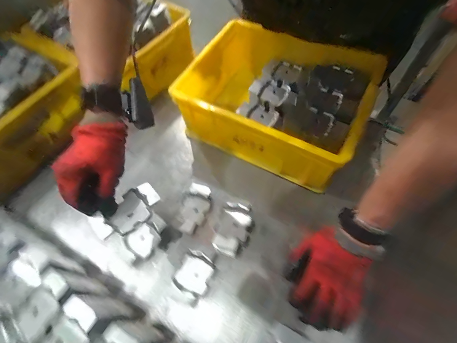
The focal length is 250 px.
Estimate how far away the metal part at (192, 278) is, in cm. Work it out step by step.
Edge pixels: (204, 253), (177, 301)
True size ≈ 9.0 cm
Apparent size = √((204 - 177)² + (301 - 253)²) = 55 px
Distance from the camera = focal length × true size / apparent size = 250 × 9.0 / 55 = 40.9 cm
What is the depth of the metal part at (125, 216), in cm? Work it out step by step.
Edge pixels: (95, 233), (156, 193)
True size ≈ 10.2 cm
Apparent size = √((156 - 95)² + (233 - 193)²) = 73 px
Distance from the camera = focal length × true size / apparent size = 250 × 10.2 / 73 = 34.9 cm
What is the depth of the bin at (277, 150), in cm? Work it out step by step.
Edge pixels: (174, 81), (354, 154)
True size ≈ 40.4 cm
Apparent size = √((354 - 174)² + (154 - 81)²) = 194 px
Distance from the camera = focal length × true size / apparent size = 250 × 40.4 / 194 = 52.1 cm
